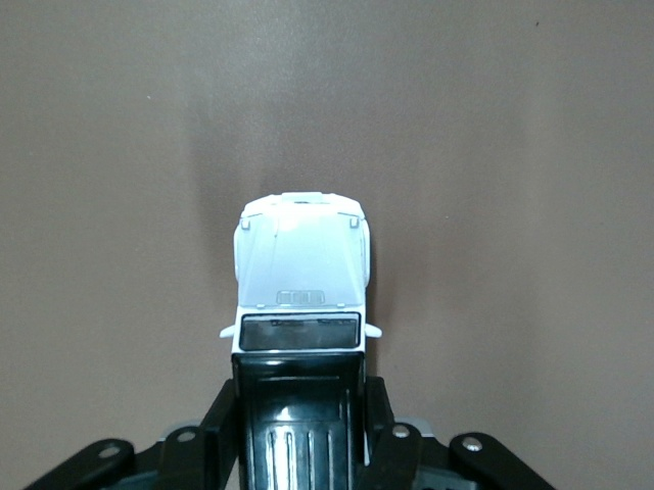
**Say the depth of point <414, 237>. (Unit: inches) Roughly is fine.**
7

**Compute the depth of point <105, 426> in camera coordinates. (Unit: inches) Roughly is fine.**
7

**what is distance of point <18, 36> to the camera
(Unit: inches) Roughly is fine.**
6

**What depth would a depth sensor at the camera report for point <637, 473> in inches? Roughly is fine.**
7

**What's the depth of point <226, 129> in this frame in inches? Roughly is fine.**
7

